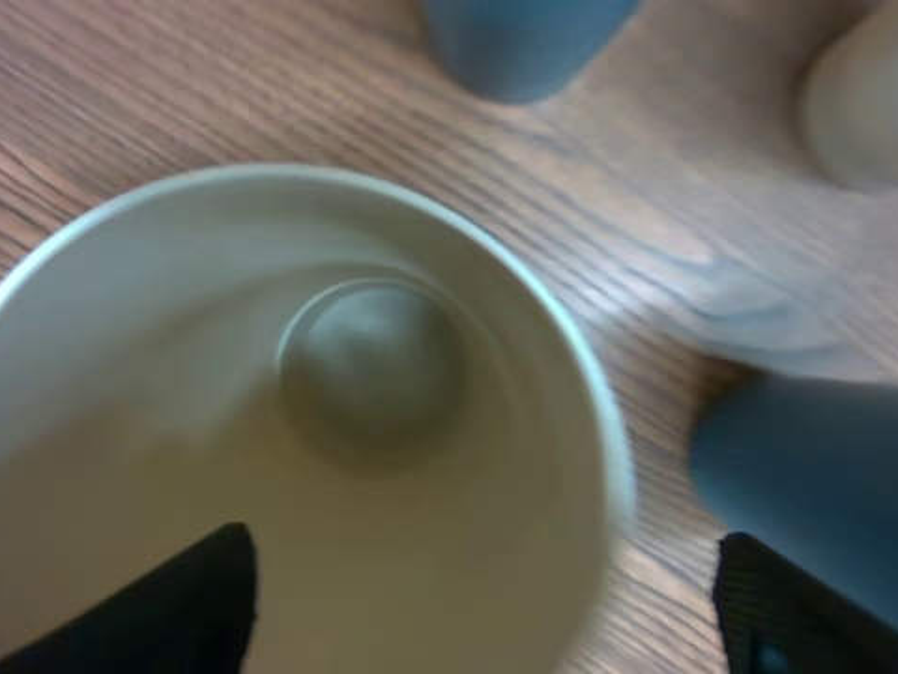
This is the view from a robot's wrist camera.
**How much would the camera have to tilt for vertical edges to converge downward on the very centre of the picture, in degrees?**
3

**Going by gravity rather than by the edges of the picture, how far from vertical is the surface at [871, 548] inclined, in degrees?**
5

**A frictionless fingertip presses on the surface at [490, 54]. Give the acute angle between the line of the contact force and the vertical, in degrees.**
88

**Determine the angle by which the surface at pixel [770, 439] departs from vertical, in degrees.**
5

